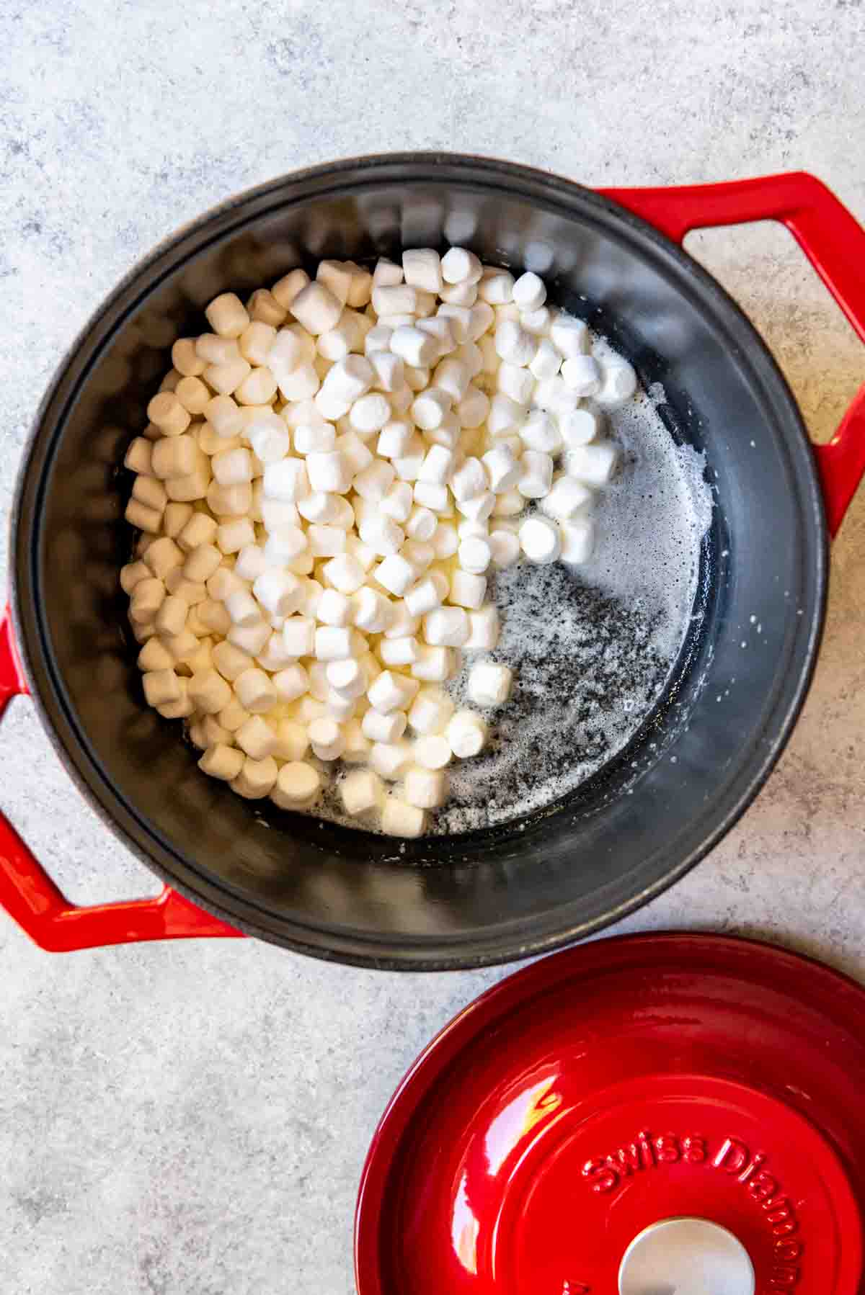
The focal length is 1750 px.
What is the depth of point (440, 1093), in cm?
59.6
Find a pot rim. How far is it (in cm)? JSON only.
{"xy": [74, 733], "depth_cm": 52.7}
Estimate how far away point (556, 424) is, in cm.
58.9
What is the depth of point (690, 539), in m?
0.610
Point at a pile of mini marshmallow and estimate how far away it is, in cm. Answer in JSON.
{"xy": [355, 517], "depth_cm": 58.2}
